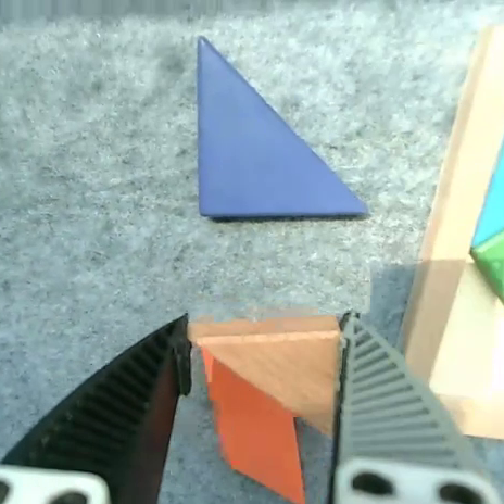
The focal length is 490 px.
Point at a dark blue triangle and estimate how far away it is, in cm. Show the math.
Pixel: (257, 153)
Edge pixels: (199, 207), (285, 123)
Apparent size = √((285 − 199)² + (207 − 123)²) = 120 px
True size ≈ 3.2 cm
Depth = focal length × true size ÷ apparent size = 490 × 3.2 ÷ 120 = 13.1 cm
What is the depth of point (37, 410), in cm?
17.0
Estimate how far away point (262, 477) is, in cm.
16.7
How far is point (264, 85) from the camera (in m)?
0.136
